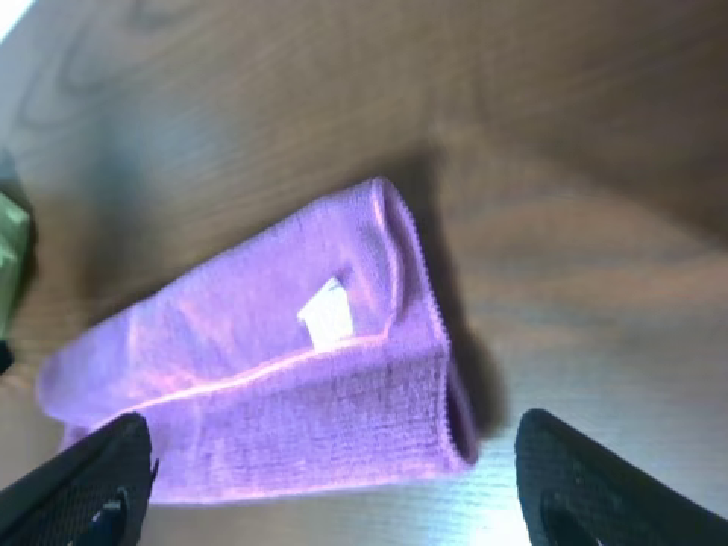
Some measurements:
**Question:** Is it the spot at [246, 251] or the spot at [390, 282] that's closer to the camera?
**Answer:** Out of the spot at [246, 251] and the spot at [390, 282], closest to the camera is the spot at [390, 282].

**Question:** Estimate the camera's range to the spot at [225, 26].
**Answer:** The spot at [225, 26] sits 26.9 cm from the camera.

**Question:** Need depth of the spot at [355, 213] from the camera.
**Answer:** From the viewpoint of this photo, the spot at [355, 213] is 19.2 cm away.

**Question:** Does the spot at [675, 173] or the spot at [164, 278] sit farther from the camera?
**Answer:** Out of the spot at [675, 173] and the spot at [164, 278], the one further from the camera is the spot at [164, 278].

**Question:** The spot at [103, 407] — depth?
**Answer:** The distance from the camera to the spot at [103, 407] is 29.3 cm.

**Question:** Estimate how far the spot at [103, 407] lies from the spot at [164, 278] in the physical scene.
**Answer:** The spot at [164, 278] and the spot at [103, 407] are 8.9 cm apart.

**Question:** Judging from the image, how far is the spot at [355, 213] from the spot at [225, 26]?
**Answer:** The segment joining the spot at [355, 213] and the spot at [225, 26] has a length of 15.7 cm.

